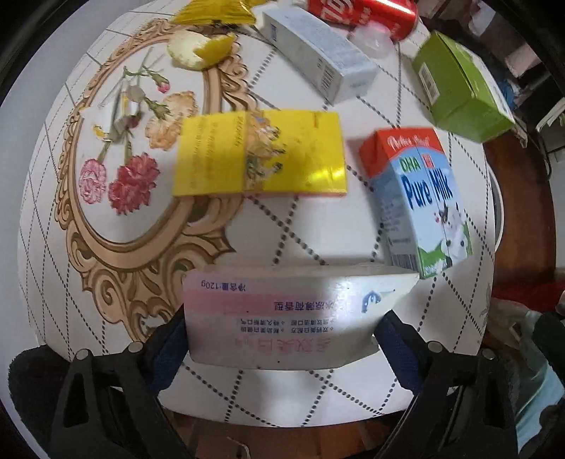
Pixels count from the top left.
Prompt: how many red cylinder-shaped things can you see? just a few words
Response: just one

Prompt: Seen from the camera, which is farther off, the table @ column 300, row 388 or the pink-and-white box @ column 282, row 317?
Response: The table

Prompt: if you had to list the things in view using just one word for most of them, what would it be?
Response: boxes

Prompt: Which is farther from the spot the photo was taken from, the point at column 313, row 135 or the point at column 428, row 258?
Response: The point at column 313, row 135

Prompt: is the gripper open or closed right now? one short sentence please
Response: it's closed around the pink and white item it's holding.

